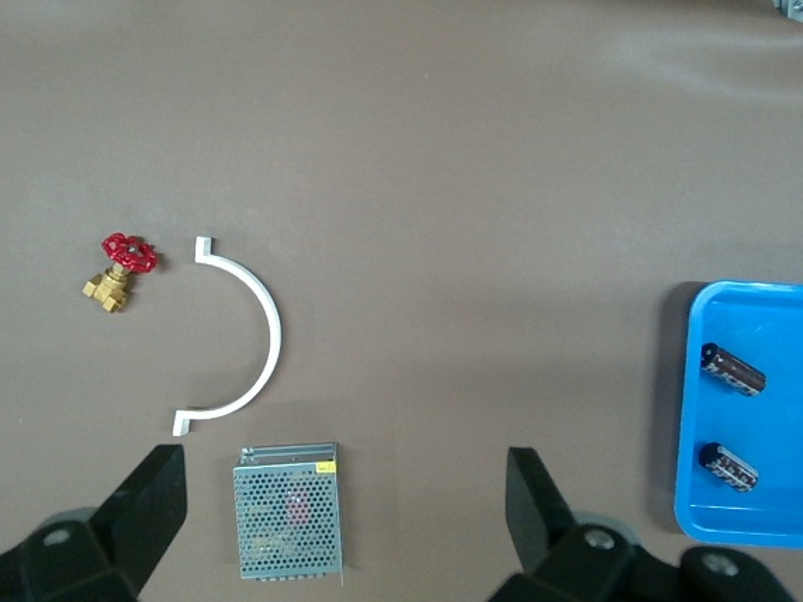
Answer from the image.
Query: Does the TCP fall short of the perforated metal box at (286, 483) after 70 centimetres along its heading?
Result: No
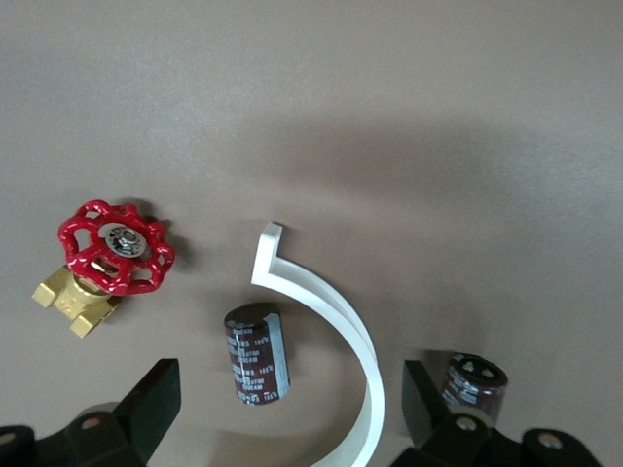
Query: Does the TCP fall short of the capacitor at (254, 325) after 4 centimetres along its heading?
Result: No
